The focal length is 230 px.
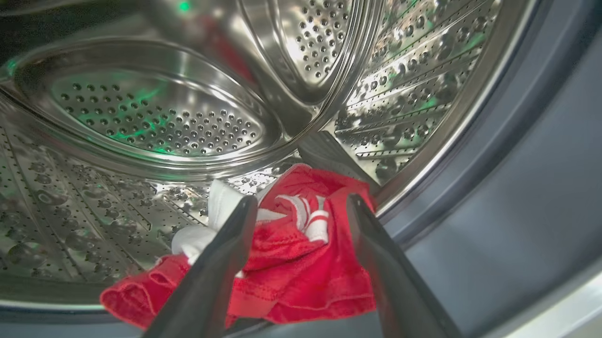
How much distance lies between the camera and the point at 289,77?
343mm

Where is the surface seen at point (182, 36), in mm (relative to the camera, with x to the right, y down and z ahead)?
(-154, -188, 286)

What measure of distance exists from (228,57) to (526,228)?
35.6cm

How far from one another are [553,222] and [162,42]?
1.292 feet

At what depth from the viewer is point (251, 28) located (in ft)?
0.97

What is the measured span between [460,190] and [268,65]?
1.000 ft

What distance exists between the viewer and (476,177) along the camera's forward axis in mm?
114

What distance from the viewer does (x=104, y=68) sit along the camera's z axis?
276 millimetres

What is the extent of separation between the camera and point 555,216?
88mm

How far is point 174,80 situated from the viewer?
1.029 feet

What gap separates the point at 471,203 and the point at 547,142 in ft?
0.14

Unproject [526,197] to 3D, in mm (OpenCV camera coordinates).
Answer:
(99, 7, 97)

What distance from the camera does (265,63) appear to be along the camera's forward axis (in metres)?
0.33

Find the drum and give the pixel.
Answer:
[164,118]

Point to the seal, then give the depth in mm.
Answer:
[517,169], 99 mm

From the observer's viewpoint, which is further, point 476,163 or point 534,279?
point 476,163

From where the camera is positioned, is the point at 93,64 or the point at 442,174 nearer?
the point at 442,174

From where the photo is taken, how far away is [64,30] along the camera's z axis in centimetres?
23.4

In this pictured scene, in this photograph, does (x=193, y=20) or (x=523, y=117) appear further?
(x=193, y=20)

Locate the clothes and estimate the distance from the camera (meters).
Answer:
(305,267), 0.119 meters
